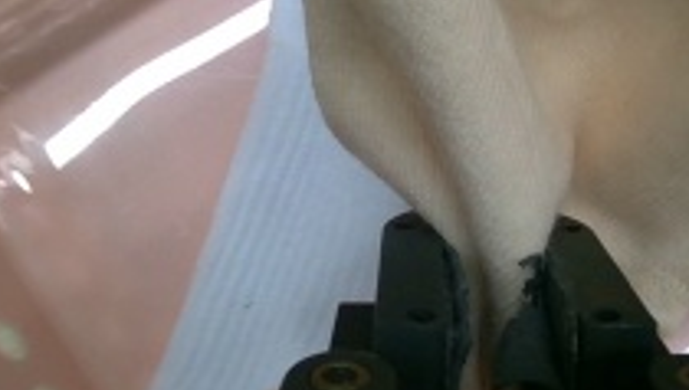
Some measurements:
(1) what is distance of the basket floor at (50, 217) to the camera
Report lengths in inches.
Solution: 6.5 inches
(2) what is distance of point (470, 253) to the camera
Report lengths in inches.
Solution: 3.9 inches
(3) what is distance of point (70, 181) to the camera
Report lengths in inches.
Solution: 6.5 inches
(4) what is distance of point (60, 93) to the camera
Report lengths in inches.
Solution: 6.6 inches
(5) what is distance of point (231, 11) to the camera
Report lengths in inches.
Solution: 6.6 inches
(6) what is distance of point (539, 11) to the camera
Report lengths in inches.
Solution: 3.8 inches
